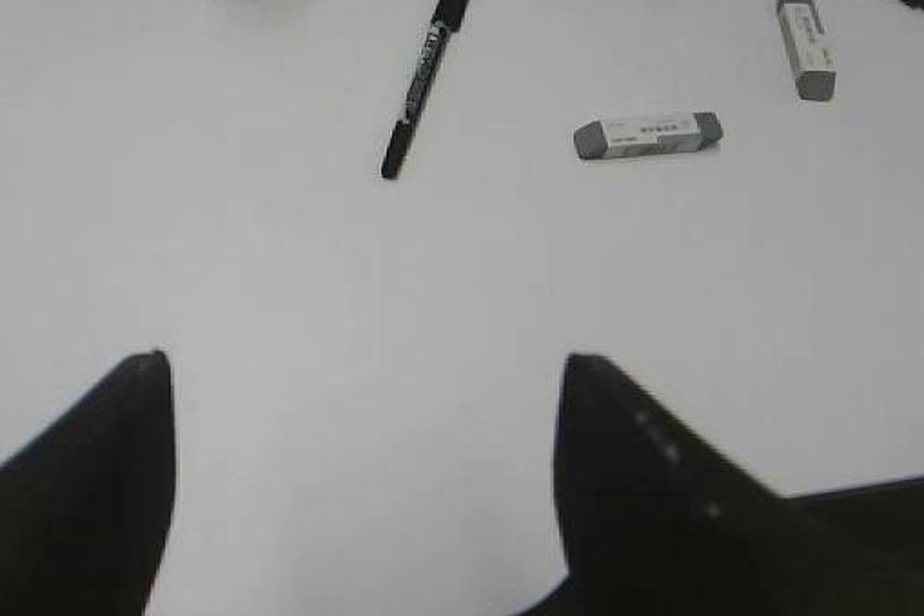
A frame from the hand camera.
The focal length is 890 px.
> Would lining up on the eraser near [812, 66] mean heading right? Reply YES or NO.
YES
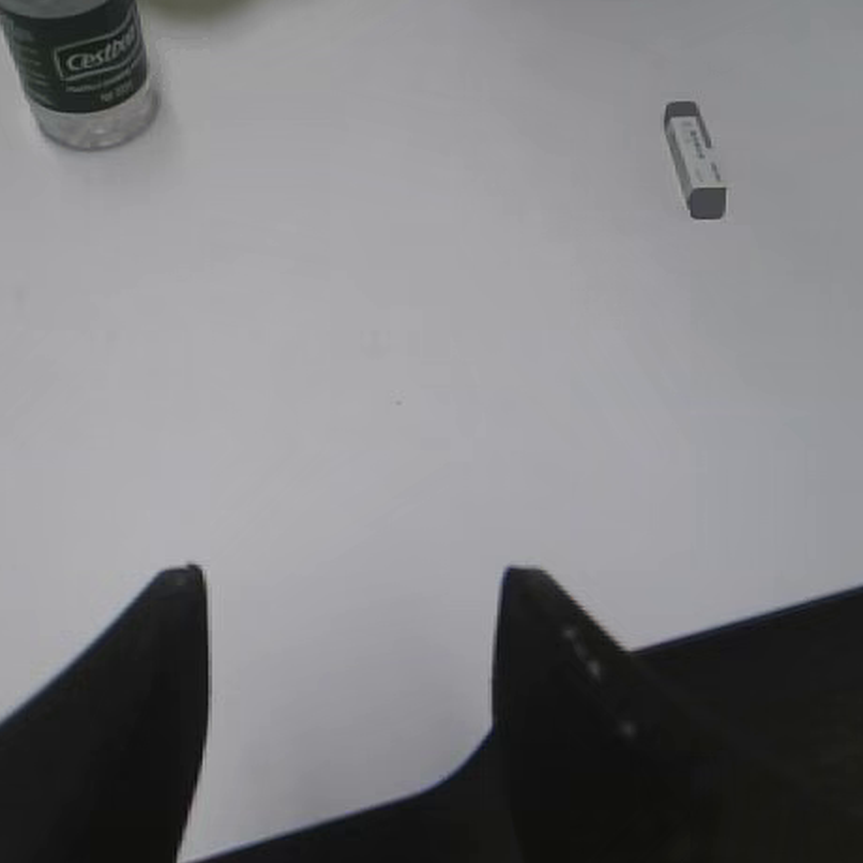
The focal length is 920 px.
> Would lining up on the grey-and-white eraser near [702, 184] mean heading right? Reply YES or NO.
YES
